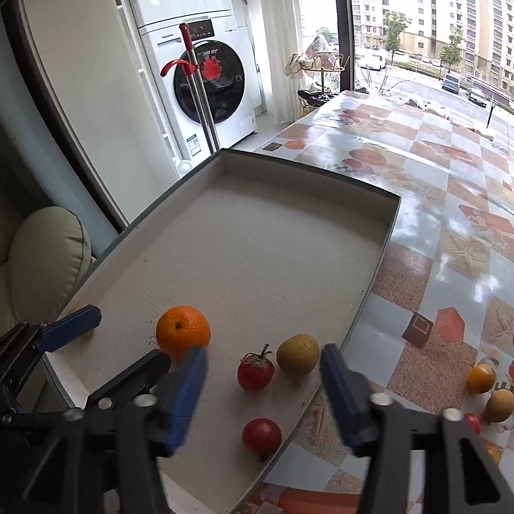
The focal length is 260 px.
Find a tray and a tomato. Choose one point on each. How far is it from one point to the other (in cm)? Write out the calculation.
Tray: at (274, 246), depth ≈ 22.2 cm
Tomato: at (255, 369), depth ≈ 14.7 cm
Difference across the image ≈ 8.5 cm
Depth difference = 22.2 − 14.7 = 7.5 cm
Total distance = √(difference across the image² + depth difference²) = √(8.5² + 7.5²) = 11.3 cm
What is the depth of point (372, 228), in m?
0.219
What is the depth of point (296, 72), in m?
1.042
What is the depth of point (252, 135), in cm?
146.3
